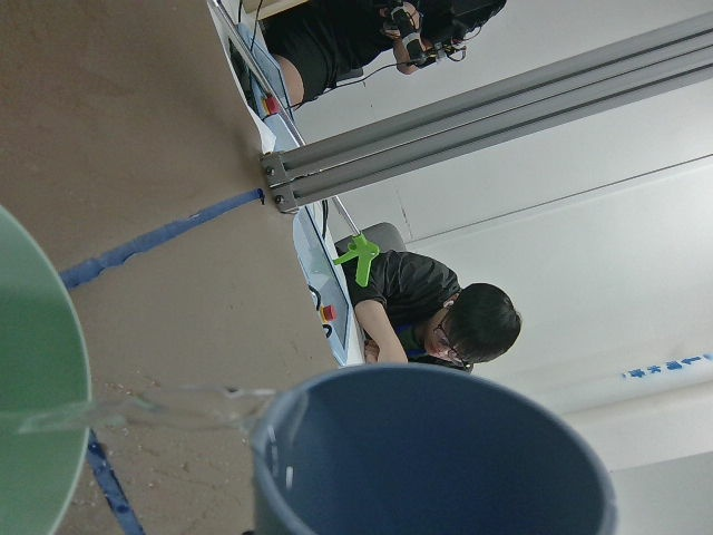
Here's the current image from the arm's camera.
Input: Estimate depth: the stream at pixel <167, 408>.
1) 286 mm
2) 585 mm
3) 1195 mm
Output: 1) 286 mm
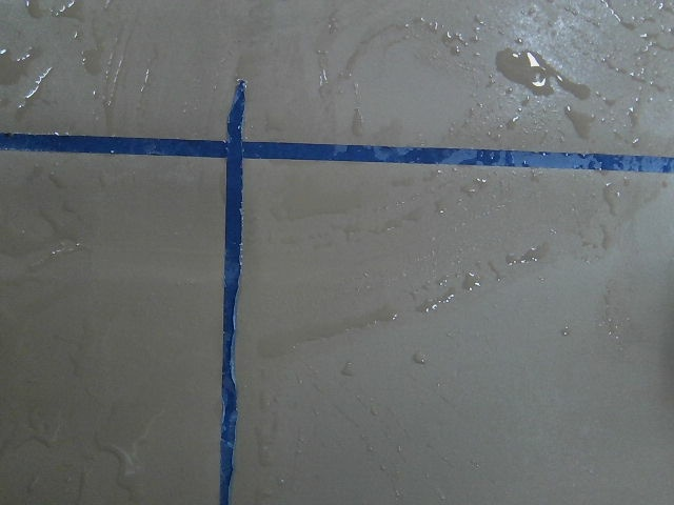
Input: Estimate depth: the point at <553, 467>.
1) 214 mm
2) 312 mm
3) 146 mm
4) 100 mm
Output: 2) 312 mm
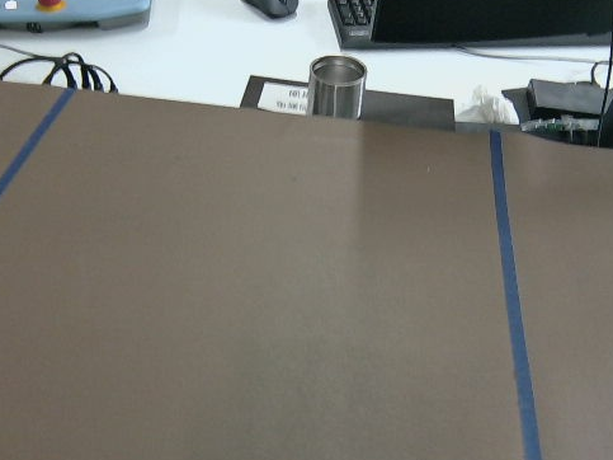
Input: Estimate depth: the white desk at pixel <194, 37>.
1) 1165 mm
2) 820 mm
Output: 2) 820 mm
